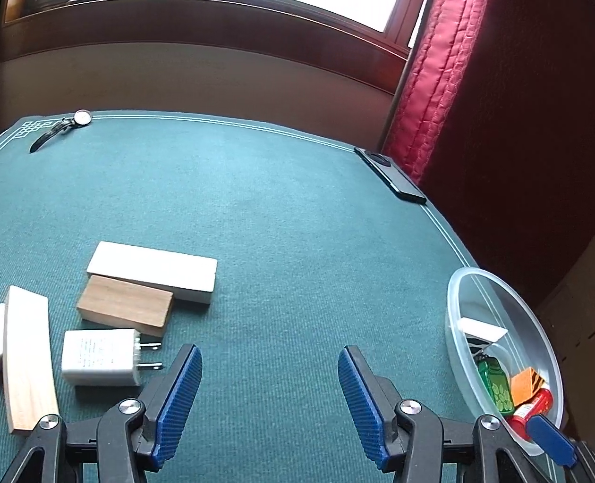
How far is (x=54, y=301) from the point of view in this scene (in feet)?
0.47

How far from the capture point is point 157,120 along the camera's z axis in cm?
39.7

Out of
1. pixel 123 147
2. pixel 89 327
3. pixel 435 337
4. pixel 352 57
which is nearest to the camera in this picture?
pixel 89 327

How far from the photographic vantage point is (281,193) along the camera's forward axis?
329 millimetres

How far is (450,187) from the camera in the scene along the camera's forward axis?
0.56 meters

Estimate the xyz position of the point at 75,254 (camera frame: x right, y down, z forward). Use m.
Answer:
(-0.171, 0.006, 0.178)

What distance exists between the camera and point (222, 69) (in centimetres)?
55.2

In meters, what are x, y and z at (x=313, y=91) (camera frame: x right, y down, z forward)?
(0.046, -0.362, 0.634)

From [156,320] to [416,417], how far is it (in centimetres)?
14.7

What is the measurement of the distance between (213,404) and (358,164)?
453 mm

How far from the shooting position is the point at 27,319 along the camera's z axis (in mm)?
113

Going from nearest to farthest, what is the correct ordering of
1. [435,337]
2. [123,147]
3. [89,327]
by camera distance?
[89,327]
[435,337]
[123,147]

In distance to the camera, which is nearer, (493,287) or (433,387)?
(433,387)

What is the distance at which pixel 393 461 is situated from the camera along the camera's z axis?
0.06 m

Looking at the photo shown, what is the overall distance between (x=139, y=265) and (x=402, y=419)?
178mm

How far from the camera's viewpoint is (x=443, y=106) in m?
0.47

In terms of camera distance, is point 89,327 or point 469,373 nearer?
point 89,327

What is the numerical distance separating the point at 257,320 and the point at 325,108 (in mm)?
618

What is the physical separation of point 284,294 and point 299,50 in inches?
23.28

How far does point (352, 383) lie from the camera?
9.7 centimetres

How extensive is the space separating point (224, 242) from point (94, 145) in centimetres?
25.0

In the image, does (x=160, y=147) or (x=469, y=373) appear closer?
(x=469, y=373)

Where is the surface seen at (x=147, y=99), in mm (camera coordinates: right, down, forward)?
(-328, -336, 543)
